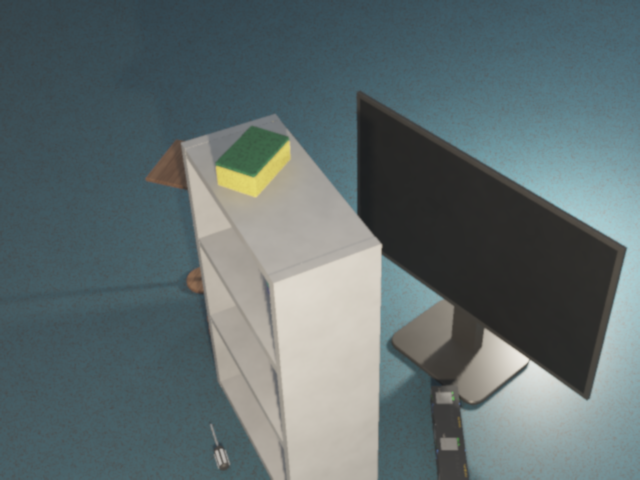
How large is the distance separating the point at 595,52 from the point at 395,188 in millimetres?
1107

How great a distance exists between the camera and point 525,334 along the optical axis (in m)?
1.645

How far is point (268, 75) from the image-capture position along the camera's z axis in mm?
2544

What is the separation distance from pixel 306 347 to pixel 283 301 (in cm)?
10.6

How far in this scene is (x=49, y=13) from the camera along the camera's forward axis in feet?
9.241

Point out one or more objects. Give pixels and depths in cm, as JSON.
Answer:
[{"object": "screwdriver", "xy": [220, 455], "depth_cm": 165.4}]

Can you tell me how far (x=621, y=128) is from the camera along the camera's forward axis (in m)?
2.330

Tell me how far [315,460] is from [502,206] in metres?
0.487

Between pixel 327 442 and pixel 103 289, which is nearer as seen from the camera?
pixel 327 442

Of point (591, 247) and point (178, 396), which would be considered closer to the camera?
point (591, 247)

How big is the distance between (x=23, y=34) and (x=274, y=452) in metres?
1.608

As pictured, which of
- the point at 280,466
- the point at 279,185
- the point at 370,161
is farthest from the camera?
the point at 370,161

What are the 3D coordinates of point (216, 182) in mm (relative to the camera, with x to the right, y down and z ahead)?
(-144, -80, 1362)

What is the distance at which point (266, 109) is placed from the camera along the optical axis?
2.431m

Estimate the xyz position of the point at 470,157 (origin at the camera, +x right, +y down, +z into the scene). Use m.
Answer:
(0.236, -0.129, 1.541)

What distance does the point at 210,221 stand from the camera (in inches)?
60.20

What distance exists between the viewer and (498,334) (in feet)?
5.596

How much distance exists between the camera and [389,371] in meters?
1.802
